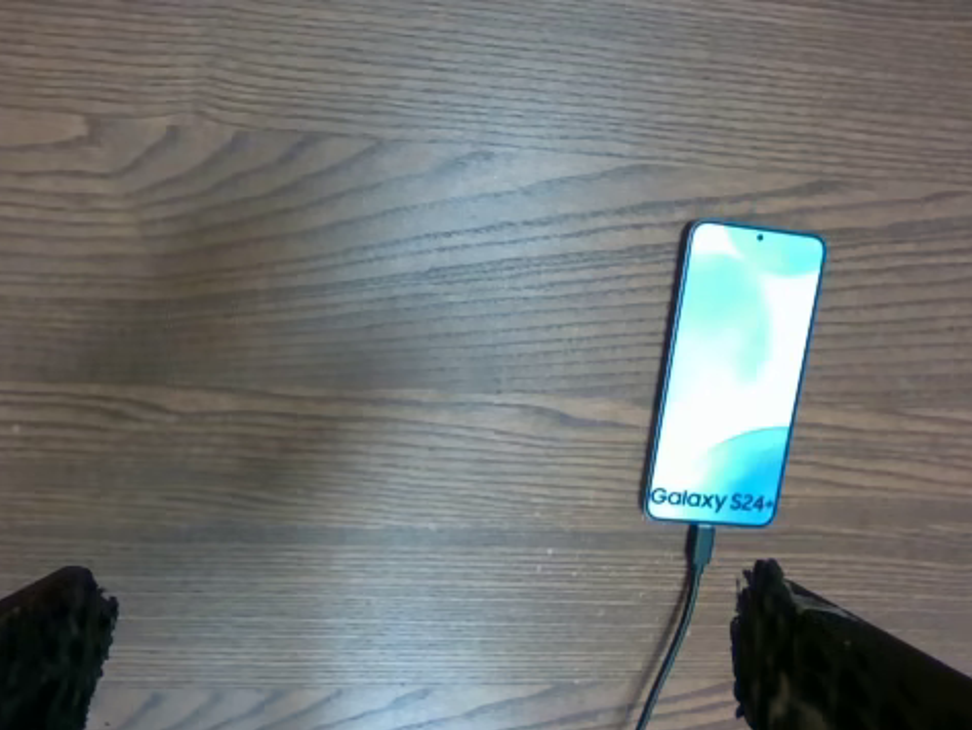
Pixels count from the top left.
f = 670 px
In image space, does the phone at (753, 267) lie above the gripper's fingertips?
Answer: yes
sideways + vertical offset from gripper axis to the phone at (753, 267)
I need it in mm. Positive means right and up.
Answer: (164, -29)
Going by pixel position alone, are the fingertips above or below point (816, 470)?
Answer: below
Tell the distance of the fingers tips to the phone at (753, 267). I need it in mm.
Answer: 305
